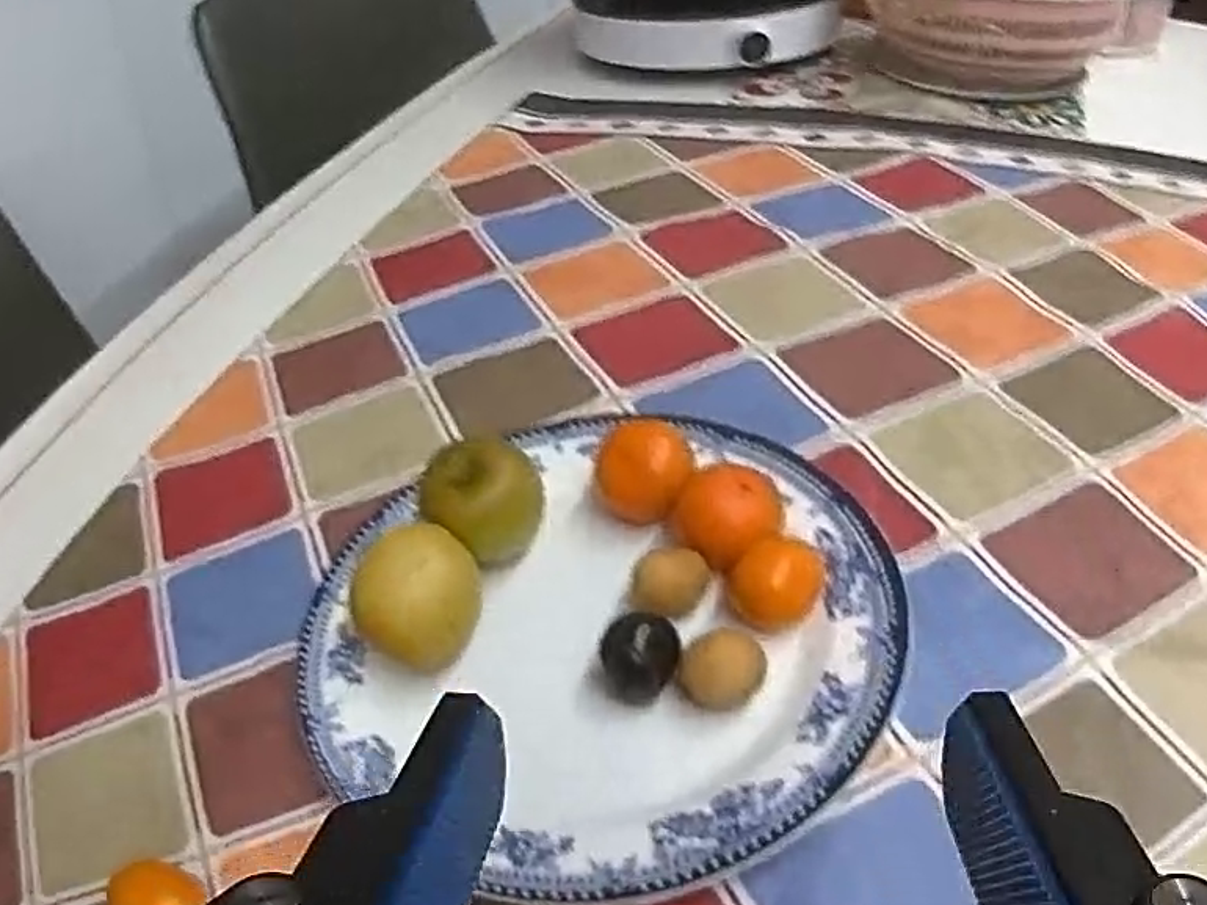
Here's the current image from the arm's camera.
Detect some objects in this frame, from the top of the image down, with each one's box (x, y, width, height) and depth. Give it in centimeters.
blue and white plate: [299, 417, 609, 488], 28.9 cm
green apple: [420, 438, 126, 128], 34.4 cm
green apple: [350, 522, 131, 151], 30.8 cm
small brown longan: [630, 547, 83, 73], 33.4 cm
dark purple grape: [597, 612, 85, 92], 30.9 cm
small brown longan: [677, 627, 90, 84], 30.5 cm

